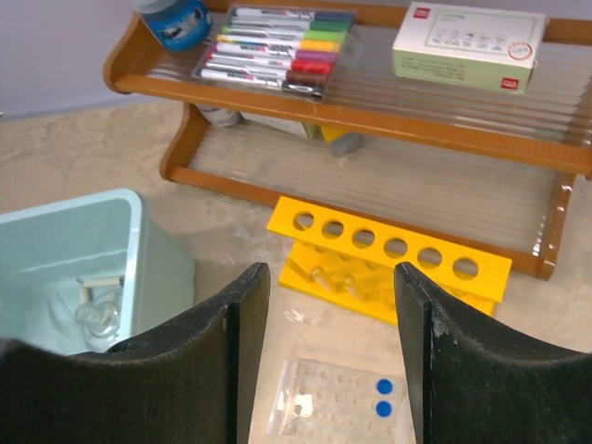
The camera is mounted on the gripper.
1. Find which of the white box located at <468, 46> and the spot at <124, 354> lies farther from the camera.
Looks like the white box located at <468, 46>.
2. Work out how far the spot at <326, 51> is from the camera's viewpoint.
Close to 373 mm.
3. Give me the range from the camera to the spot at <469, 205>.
I'd estimate 439 mm.
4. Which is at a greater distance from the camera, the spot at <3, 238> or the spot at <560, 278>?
Farther: the spot at <3, 238>
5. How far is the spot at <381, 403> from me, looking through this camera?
That's 389 mm.
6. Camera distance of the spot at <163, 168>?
554 mm from the camera.
